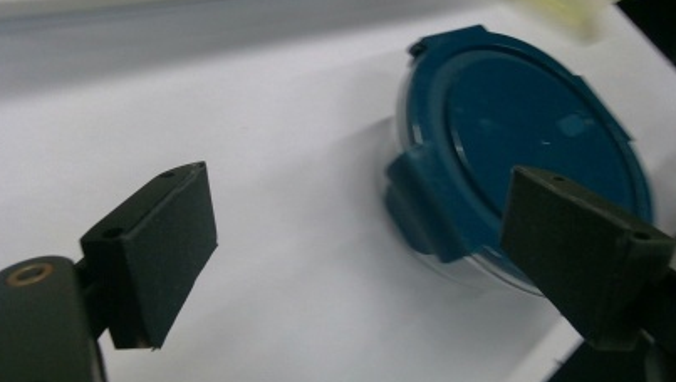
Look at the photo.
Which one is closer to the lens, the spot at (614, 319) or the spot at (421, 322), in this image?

the spot at (614, 319)

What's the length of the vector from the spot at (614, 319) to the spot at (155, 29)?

about 0.249m

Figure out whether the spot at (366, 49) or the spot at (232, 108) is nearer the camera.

the spot at (232, 108)

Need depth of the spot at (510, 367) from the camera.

about 0.204m

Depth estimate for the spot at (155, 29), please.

about 0.215m

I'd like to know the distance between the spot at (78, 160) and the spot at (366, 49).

about 0.197m

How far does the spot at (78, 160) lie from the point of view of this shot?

about 0.171m

